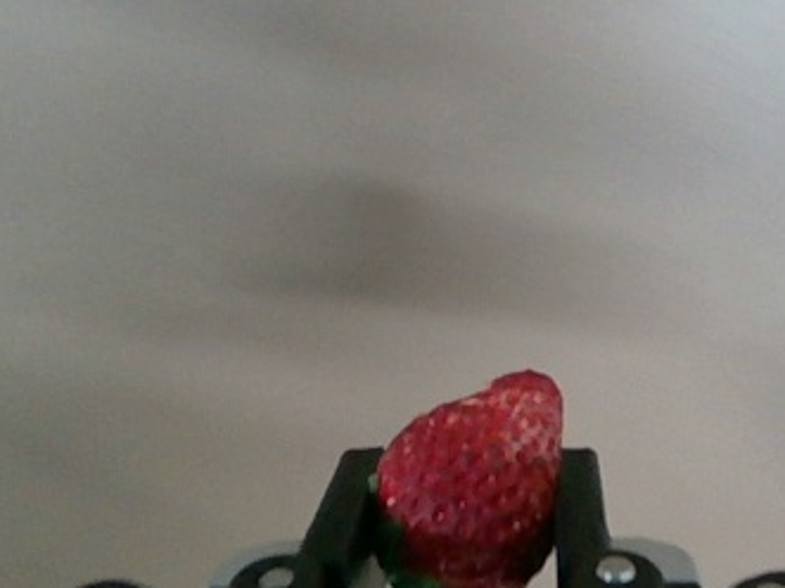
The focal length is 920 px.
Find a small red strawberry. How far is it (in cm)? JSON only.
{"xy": [468, 475], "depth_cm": 13.7}
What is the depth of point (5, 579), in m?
0.32
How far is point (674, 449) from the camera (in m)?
0.29
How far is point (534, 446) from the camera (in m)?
0.14
